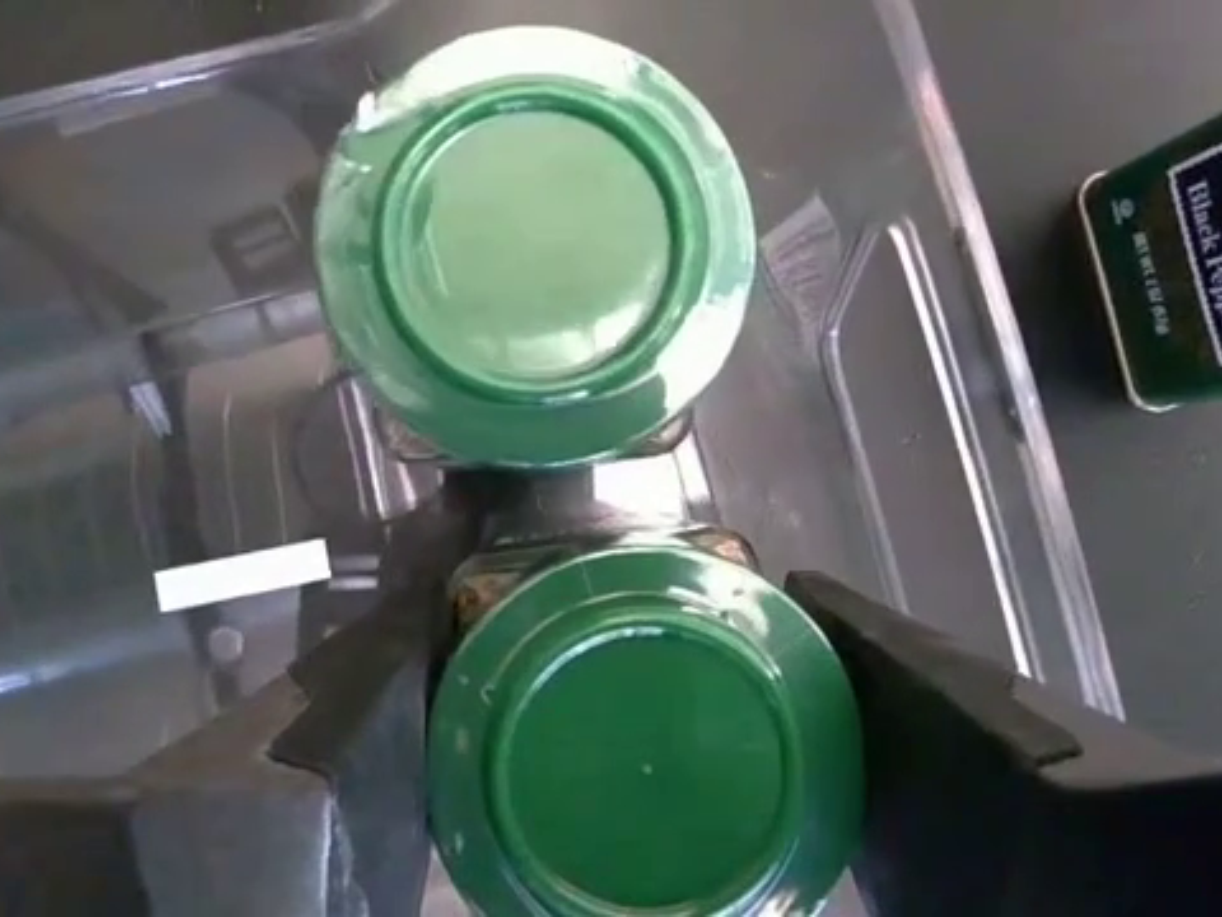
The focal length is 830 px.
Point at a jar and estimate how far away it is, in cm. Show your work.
Location: (640, 760)
Opposite edges: (428, 725), (859, 725)
Apparent size = 859 − 428 = 431 px
True size ≈ 4.4 cm
Depth = focal length × true size / apparent size = 830 × 4.4 / 431 = 8.5 cm
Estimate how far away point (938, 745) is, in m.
0.07
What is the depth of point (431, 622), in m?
0.09
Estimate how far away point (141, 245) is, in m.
0.21
